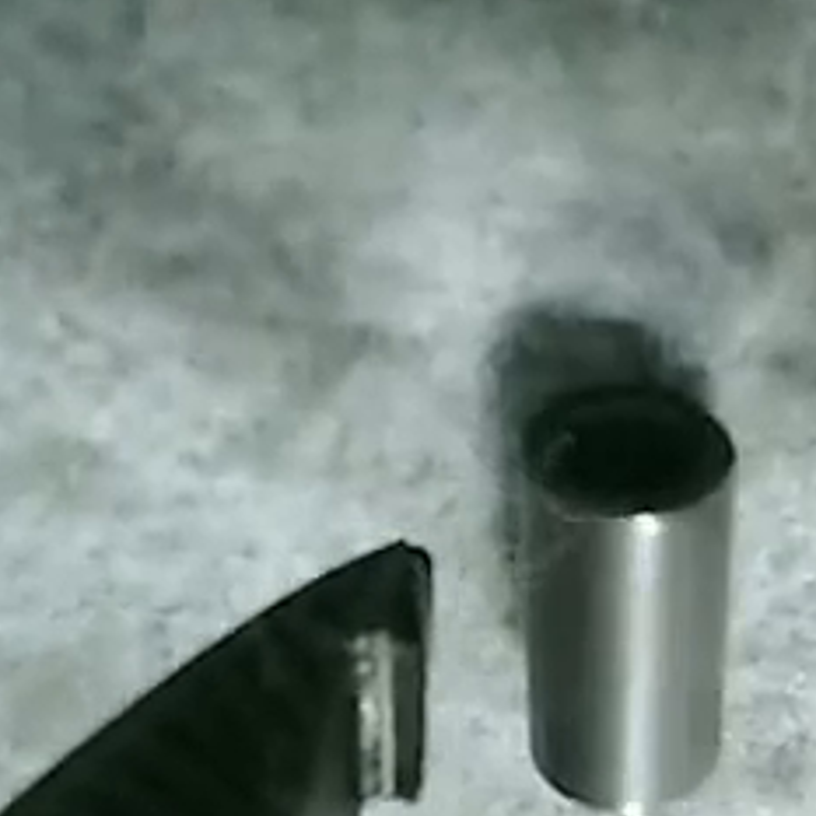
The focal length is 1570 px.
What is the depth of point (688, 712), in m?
0.141
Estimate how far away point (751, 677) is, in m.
0.162
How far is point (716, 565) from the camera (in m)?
0.130
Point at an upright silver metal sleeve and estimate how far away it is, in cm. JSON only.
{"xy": [632, 593], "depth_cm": 12.6}
